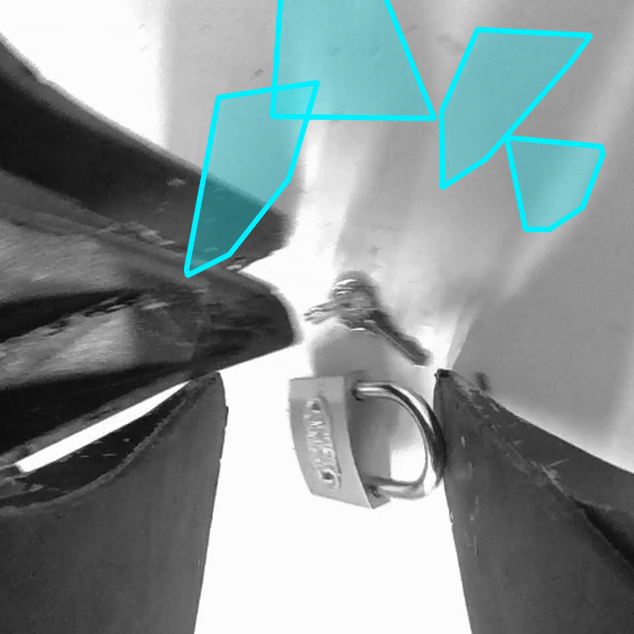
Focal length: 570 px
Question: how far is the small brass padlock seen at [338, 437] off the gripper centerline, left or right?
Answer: 0.3 centimetres right

